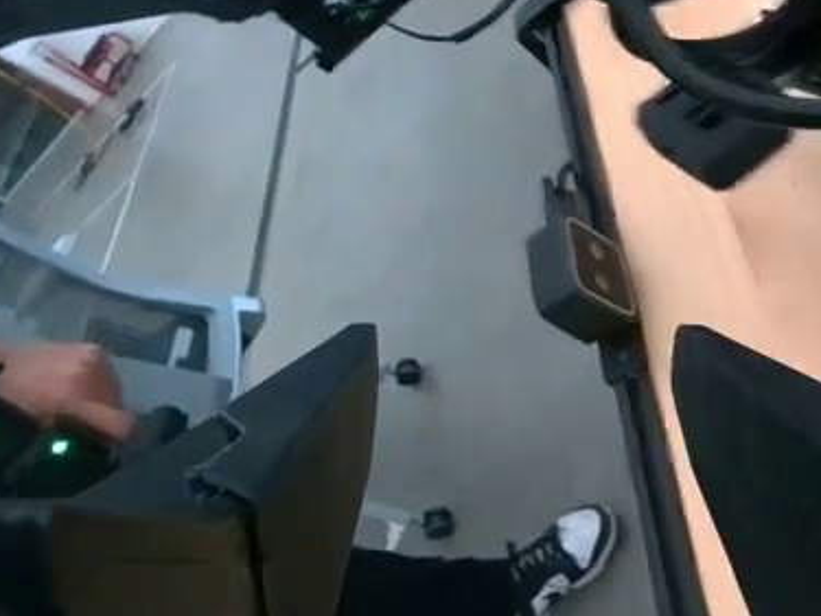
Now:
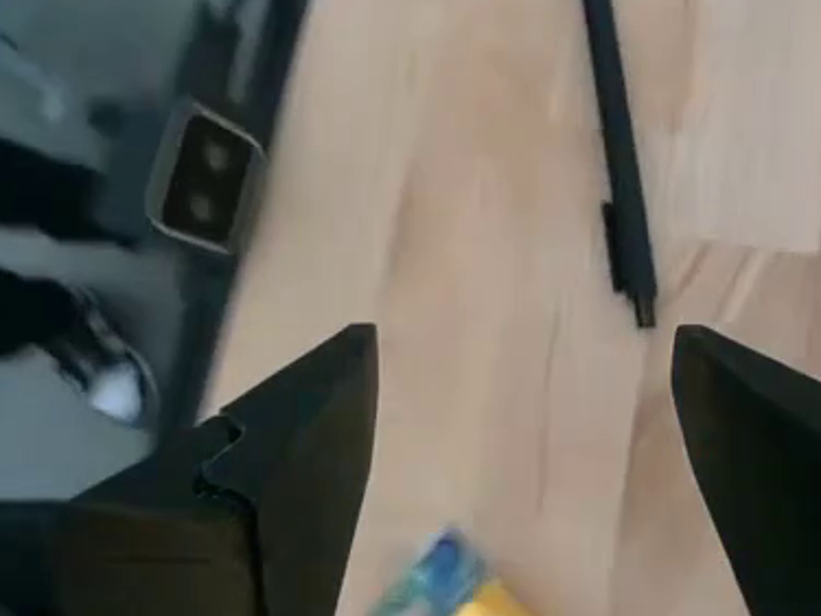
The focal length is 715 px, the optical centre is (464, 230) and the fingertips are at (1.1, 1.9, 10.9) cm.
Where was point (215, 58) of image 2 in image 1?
[566, 203]
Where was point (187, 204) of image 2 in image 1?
[593, 278]
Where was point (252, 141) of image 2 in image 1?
[613, 243]
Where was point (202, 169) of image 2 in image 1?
[592, 258]
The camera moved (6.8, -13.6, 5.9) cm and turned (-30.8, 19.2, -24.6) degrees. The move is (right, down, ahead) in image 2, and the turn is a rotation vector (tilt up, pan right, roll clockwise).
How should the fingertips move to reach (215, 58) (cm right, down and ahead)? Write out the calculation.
Match in image 1: (566, 203)
Lens distortion: small
With the camera's turn undone = (566, 203) rotated by (30.8, -19.2, 24.6) degrees = (419, -224)
Shift in y = -224 − 58 = -282 px
Pixels from centre = -224 − 230 = -454 px
Depth = (focal length × move down − pixels from centre × move ahead) ÷ shift = (715 × (-13.6) − (-454) × 5.9) ÷ (-282) = (-9724 − (-2678.6)) ÷ (-282) = -7045.4 ÷ (-282) = 25.0 cm
Right of the camera = (x − centre x) × depth ÷ focal length = (215 − 464) × 25.0 ÷ 715 = -8.7 cm
Down from the camera = (y − centre y) × depth ÷ focal length = (58 − 230) × 25.0 ÷ 715 = -6.0 cm
Offset = (right, down, depth) − fingertips = (-8.7, -6.0, 25.0) − (1.1, 1.9, 10.9) = (-9.8, -7.9, 14.1) cm
Would the fingertips close on that exact spot? no
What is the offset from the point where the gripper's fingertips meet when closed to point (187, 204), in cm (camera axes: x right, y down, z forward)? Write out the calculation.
Match in image 1: (593, 278)
Lens distortion: small
With the camera's turn undone = (593, 278) rotated by (30.8, -19.2, 24.6) degrees = (409, -122)
Shift in y = -122 − 204 = -326 px
Pixels from centre = -122 − 230 = -352 px
Depth = (focal length × move down − pixels from centre × move ahead) ÷ shift = (715 × (-13.6) − (-352) × 5.9) ÷ (-326) = (-9724 − (-2076.8)) ÷ (-326) = -7647.2 ÷ (-326) = 23.5 cm
Right of the camera = (x − centre x) × depth ÷ focal length = (187 − 464) × 23.5 ÷ 715 = -9.1 cm
Down from the camera = (y − centre y) × depth ÷ focal length = (204 − 230) × 23.5 ÷ 715 = -0.9 cm
Offset = (right, down, depth) − fingertips = (-9.1, -0.9, 23.5) − (1.1, 1.9, 10.9) = (-10.2, -2.8, 12.6) cm
Would the fingertips close on that exact spot? no
